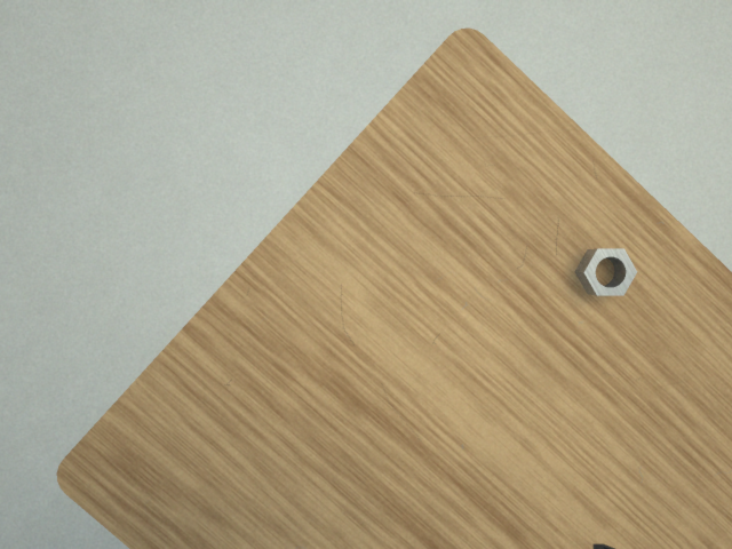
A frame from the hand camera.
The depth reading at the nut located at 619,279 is 23.1 cm.
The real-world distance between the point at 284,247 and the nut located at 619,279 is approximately 14.1 cm.
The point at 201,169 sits 23.2 cm from the camera.
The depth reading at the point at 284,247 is 23.4 cm.
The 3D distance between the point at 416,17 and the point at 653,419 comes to 19.9 cm.
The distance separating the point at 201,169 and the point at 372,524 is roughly 16.7 cm.
